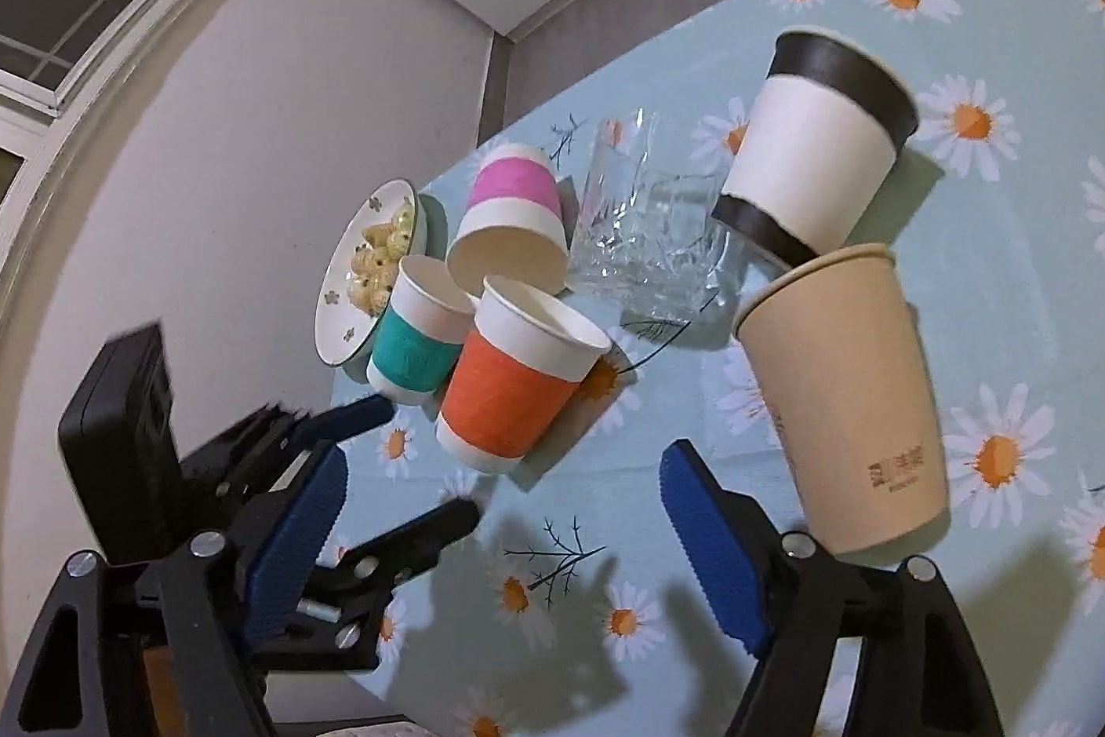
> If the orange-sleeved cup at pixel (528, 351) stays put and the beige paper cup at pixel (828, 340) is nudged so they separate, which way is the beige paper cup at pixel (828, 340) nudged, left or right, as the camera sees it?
Right
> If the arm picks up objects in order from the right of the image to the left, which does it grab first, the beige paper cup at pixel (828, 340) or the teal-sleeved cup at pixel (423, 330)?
The beige paper cup
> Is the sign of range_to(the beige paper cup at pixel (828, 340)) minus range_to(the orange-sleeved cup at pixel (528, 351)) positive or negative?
Negative
